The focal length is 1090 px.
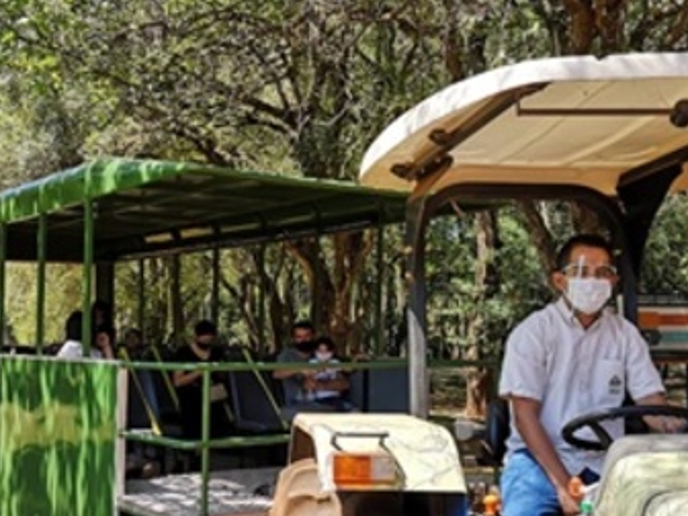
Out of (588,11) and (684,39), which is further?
(684,39)

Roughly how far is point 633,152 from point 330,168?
34.0 feet

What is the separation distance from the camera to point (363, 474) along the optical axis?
320 centimetres

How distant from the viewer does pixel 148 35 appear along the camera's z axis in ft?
41.1

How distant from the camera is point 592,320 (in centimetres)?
399

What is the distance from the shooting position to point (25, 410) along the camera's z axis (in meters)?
7.54

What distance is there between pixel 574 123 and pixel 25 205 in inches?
188

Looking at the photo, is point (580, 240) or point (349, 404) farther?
point (349, 404)

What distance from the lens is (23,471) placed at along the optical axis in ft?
24.6

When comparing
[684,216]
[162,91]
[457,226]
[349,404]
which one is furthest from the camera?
[684,216]

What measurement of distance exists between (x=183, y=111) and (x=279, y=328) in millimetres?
6918

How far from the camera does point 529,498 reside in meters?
3.43

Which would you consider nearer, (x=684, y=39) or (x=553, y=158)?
(x=553, y=158)

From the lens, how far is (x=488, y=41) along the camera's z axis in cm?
1069

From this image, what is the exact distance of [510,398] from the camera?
3.78 m

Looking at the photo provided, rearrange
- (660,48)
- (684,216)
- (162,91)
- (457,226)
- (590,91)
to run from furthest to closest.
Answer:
(684,216) → (457,226) → (162,91) → (660,48) → (590,91)

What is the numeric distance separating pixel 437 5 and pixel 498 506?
685 cm

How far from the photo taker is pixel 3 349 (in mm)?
9079

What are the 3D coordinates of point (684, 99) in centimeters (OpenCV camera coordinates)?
(106, -49, 349)

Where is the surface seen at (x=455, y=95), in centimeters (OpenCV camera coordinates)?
(33, -48, 324)

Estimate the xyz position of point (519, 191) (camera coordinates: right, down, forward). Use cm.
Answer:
(68, -26, 432)

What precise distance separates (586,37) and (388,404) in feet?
12.6

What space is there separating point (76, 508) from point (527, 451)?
384 cm
